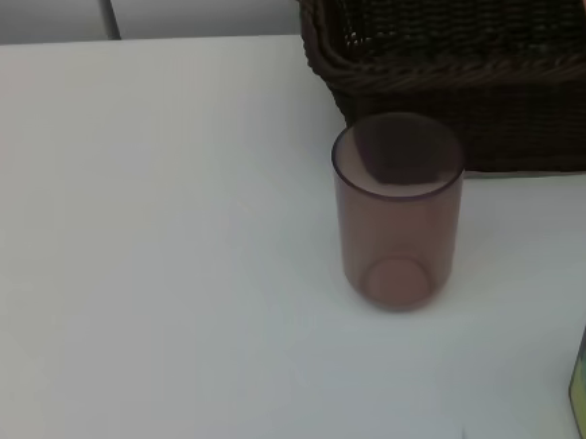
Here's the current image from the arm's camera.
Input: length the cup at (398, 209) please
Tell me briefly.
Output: Roughly 110 mm at its longest.
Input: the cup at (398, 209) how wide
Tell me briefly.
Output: roughly 63 mm
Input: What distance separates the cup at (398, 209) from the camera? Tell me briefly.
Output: 402 mm.
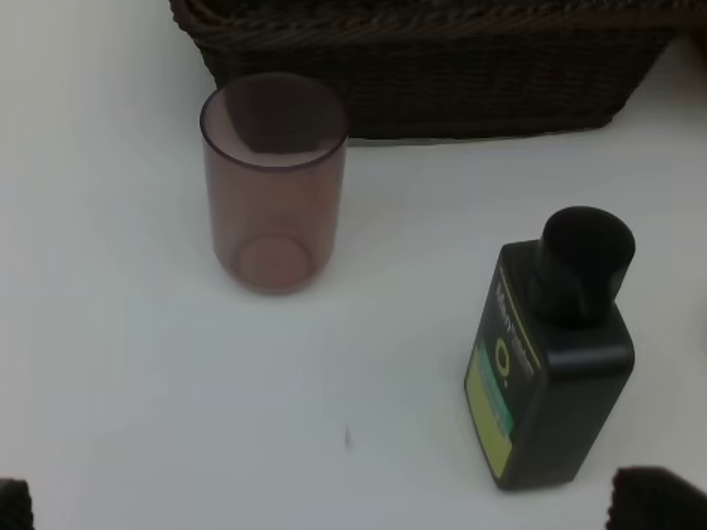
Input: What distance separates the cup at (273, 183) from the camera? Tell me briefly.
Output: 403 mm.
